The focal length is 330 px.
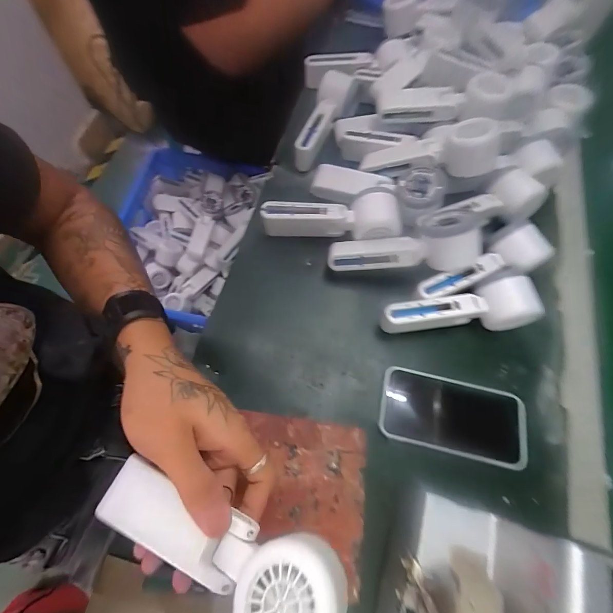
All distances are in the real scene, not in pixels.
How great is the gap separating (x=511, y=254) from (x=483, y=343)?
0.108 metres

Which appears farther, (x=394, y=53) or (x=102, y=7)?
(x=102, y=7)

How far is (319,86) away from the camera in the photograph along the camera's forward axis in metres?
0.508

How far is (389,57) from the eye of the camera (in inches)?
18.65

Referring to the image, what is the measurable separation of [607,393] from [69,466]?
3.374 feet

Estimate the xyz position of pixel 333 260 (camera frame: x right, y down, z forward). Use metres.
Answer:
(0.032, -0.054, 0.382)

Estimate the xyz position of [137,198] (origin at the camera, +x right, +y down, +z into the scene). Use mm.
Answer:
(-473, -303, 916)

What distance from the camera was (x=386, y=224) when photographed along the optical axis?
384mm

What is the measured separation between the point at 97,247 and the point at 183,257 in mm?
491

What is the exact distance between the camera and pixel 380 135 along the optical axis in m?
0.441

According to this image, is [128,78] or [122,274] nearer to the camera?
[122,274]

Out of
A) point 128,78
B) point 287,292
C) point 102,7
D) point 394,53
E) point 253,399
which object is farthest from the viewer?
point 128,78

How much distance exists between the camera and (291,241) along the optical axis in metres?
0.425

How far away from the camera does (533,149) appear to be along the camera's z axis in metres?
0.421

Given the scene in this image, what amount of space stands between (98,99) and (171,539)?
1564 millimetres

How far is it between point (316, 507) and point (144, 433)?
0.160 meters

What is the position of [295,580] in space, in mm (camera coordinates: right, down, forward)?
(-6, 148, 177)

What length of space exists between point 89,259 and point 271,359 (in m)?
0.203

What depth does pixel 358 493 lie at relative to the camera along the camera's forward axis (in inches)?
11.15

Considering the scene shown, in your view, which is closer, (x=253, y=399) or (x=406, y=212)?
(x=253, y=399)

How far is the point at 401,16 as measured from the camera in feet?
1.765

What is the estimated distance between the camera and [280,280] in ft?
1.318

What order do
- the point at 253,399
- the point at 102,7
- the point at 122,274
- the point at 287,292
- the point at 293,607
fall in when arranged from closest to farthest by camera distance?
the point at 293,607 < the point at 122,274 < the point at 253,399 < the point at 287,292 < the point at 102,7
